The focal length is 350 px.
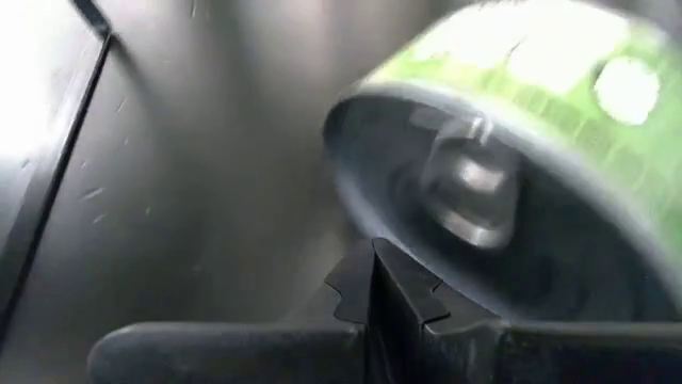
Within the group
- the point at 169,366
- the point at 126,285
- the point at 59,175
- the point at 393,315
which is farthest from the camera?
the point at 59,175

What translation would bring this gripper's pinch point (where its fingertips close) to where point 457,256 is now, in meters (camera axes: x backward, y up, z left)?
(-0.016, -0.003, -0.032)

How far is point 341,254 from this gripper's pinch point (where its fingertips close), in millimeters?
24

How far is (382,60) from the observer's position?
0.174m

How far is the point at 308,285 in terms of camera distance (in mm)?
126

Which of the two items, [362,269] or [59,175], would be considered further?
[59,175]

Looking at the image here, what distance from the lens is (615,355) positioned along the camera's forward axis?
1.35 inches

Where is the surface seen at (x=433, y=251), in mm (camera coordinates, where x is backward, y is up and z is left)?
(-127, -21, -33)

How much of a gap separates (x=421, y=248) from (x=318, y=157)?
58mm

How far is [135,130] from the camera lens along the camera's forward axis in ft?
0.526

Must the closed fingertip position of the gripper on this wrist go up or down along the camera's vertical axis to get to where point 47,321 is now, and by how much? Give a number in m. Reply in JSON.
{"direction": "down", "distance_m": 0.027}

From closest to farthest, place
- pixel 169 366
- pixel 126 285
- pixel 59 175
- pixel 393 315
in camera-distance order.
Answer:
pixel 169 366 → pixel 393 315 → pixel 126 285 → pixel 59 175

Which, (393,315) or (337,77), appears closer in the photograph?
(393,315)

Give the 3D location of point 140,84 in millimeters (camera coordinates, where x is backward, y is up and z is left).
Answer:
(-173, 56, 102)

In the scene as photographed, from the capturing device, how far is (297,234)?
0.443 ft

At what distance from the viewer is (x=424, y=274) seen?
7.8 cm

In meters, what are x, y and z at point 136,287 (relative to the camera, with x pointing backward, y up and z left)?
(-0.128, -0.034, 0.077)

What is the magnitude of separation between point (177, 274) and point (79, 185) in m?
0.065

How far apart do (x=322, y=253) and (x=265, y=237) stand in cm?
2.3

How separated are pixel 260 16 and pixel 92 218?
133 millimetres

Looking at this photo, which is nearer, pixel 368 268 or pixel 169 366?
pixel 169 366

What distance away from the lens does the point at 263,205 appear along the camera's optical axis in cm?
14.1

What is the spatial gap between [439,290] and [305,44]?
15.4 centimetres

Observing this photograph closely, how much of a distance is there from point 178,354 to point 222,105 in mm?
150

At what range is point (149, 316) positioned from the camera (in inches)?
4.86

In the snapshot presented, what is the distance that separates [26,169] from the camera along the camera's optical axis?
0.153 m

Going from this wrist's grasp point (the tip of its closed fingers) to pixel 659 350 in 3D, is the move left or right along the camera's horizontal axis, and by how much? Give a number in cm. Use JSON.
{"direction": "right", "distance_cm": 2.2}
